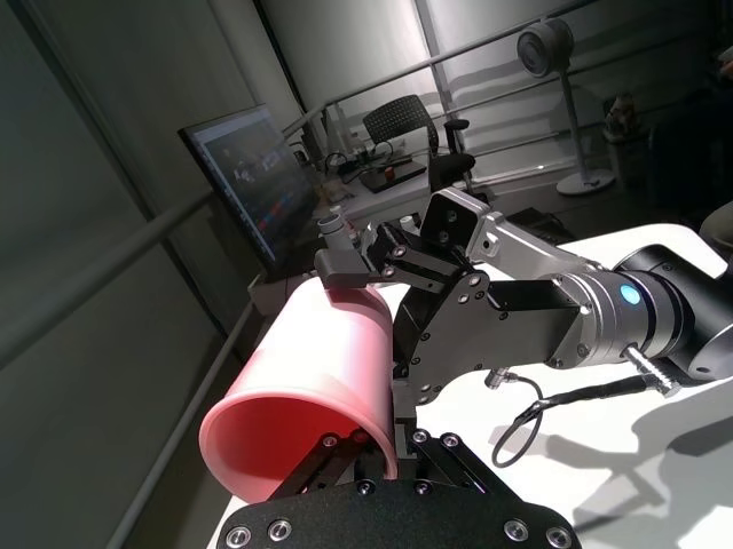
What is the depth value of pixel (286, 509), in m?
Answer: 0.10 m
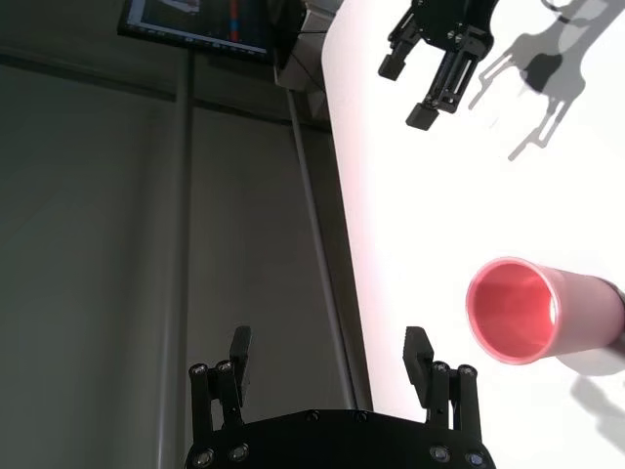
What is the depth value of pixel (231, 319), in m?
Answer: 0.98 m
